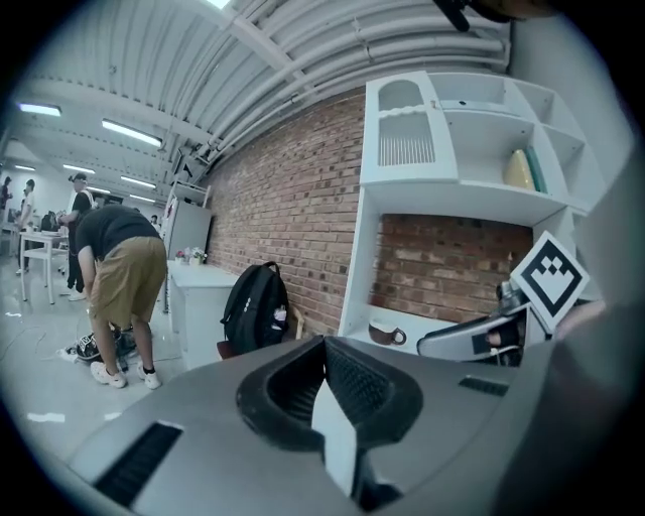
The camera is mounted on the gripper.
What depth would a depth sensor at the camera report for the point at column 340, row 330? Estimated at 48.0 centimeters.
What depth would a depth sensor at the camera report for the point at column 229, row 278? Estimated at 120.4 centimeters.
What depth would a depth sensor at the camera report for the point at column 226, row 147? Estimated at 187.8 centimeters.
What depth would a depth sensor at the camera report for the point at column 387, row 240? Estimated at 71.7 centimeters.
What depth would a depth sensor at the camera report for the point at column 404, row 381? Estimated at 5.1 centimeters.
